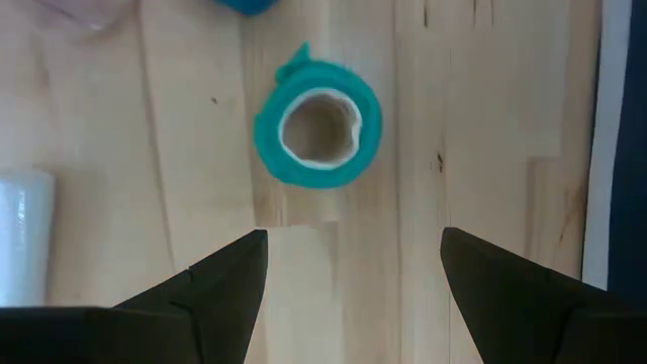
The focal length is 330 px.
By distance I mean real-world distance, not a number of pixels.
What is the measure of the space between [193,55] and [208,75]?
11mm

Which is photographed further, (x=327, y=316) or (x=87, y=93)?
(x=327, y=316)

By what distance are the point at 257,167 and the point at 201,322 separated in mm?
112

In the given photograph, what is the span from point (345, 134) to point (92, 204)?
0.130 m

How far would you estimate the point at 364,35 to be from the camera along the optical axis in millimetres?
163

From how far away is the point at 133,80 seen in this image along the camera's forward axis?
153 millimetres

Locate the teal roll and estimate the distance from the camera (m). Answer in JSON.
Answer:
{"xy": [318, 125], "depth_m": 0.167}

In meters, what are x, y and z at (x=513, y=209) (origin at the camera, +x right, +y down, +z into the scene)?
(0.109, 0.015, 0.190)

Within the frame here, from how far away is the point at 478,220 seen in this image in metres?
0.188

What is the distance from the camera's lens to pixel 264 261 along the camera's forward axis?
0.101 m

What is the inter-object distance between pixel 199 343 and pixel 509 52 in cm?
19.4

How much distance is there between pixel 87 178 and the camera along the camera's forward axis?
0.158 metres

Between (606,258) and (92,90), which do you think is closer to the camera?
(92,90)

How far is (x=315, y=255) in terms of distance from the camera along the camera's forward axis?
0.179 meters

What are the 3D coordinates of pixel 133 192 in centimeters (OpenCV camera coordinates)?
(-9.5, 0.5, 16.1)

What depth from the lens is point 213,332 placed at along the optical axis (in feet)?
0.218

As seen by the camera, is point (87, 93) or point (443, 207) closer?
point (87, 93)

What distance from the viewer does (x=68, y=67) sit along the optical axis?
14.9 centimetres
